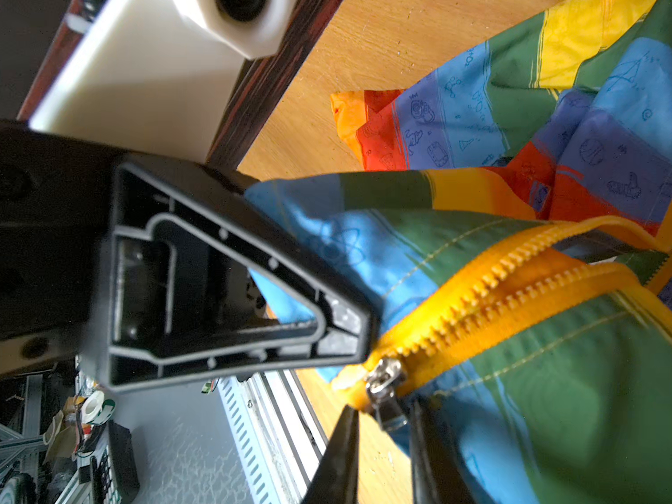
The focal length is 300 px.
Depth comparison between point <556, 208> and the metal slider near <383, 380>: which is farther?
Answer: When point <556, 208> and the metal slider near <383, 380> are compared by camera distance, the farther is point <556, 208>.
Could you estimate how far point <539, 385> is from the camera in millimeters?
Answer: The camera is separated from point <539, 385> by 73 millimetres.
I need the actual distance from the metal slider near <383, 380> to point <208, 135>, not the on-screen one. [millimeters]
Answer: The estimated distance from point <208, 135> to the metal slider near <383, 380> is 114 millimetres.
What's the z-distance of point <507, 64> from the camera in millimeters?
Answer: The range from the camera to point <507, 64> is 295 millimetres.
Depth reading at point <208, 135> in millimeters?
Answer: Point <208, 135> has a depth from the camera of 132 millimetres.
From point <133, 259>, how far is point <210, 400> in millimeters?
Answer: Point <133, 259> and point <210, 400> sit about 467 millimetres from each other.
